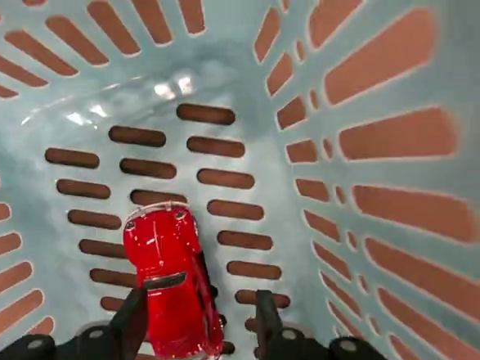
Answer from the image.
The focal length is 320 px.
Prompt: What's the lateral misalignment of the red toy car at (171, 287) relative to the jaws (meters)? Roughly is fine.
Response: 0.02 m left or so.

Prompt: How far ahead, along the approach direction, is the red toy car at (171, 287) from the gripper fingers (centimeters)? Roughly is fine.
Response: About 2 cm.

